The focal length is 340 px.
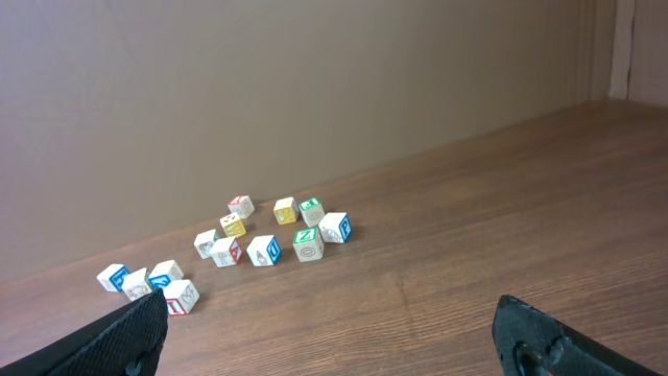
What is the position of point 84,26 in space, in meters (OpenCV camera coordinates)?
(-0.370, -0.242, 0.504)

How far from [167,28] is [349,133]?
332 millimetres

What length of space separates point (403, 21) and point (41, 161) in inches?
25.88

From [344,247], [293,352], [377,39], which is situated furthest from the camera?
[377,39]

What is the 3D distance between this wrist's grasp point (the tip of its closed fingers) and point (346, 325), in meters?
0.251

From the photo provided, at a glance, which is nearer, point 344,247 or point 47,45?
point 344,247

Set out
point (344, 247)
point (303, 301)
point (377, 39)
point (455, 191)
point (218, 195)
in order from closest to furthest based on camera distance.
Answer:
point (303, 301), point (344, 247), point (455, 191), point (377, 39), point (218, 195)

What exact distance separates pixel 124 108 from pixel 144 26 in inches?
5.33

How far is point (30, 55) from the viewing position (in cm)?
51.3

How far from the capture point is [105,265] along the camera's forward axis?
0.602 metres

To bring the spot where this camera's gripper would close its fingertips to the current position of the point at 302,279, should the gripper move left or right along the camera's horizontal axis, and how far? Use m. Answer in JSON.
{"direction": "left", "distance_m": 0.034}

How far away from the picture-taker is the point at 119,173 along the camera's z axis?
23.69 inches

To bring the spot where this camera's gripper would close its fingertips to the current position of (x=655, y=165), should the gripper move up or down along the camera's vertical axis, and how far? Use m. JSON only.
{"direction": "up", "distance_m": 0.061}

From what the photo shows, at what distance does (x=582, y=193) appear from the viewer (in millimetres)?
396

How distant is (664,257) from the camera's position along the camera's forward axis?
29.2 centimetres

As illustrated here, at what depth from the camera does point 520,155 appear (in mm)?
519

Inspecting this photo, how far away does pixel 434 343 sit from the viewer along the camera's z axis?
0.281 metres

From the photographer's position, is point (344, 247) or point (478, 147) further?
point (478, 147)

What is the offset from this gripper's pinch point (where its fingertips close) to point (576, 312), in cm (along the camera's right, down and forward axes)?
(19.8, 6.6, 17.5)

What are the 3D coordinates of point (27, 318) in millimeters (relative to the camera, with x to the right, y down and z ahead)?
(-471, 203, 523)

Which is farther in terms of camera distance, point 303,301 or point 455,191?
point 455,191

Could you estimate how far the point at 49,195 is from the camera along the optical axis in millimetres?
606

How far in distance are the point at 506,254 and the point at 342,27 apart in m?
0.408

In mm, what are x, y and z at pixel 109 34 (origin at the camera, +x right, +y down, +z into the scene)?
(-338, -232, 511)

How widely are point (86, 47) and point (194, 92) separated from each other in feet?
0.551

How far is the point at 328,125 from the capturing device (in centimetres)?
60.0

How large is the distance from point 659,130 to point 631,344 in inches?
15.40
